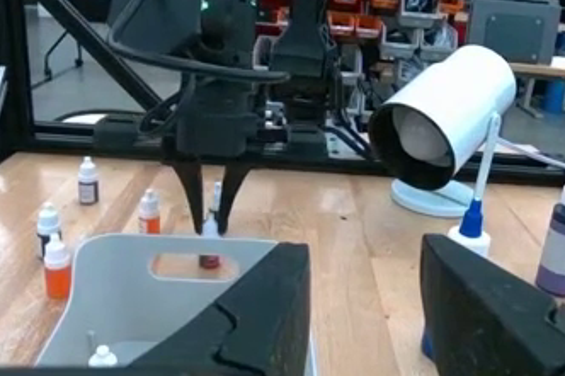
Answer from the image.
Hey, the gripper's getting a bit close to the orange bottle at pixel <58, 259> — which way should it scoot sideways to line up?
left
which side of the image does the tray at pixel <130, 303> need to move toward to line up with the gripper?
right
